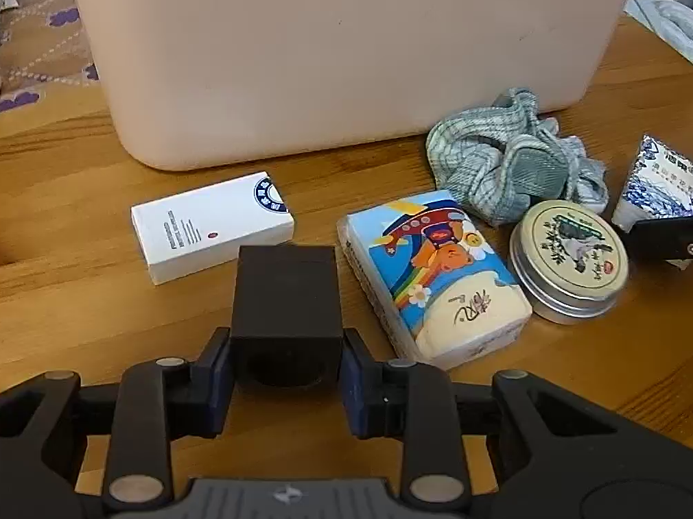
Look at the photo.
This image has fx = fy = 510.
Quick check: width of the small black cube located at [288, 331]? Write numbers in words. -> three centimetres
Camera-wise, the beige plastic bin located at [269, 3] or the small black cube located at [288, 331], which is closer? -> the small black cube
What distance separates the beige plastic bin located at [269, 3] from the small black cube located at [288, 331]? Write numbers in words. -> eleven centimetres
